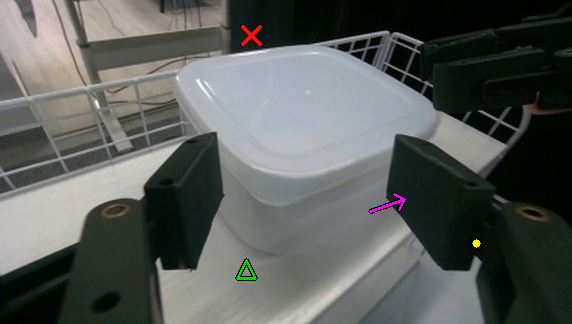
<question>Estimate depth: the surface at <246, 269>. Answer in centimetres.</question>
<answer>The distance between the lens and the surface at <246, 269> is 14.5 cm.</answer>
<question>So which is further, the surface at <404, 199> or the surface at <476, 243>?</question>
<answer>For the surface at <404, 199> versus the surface at <476, 243>, the deeper object is the surface at <404, 199>.</answer>
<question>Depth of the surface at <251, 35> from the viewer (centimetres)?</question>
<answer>The depth of the surface at <251, 35> is 131.4 cm.</answer>
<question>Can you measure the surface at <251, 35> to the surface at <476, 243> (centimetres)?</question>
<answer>The distance from the surface at <251, 35> to the surface at <476, 243> is 139.3 cm.</answer>
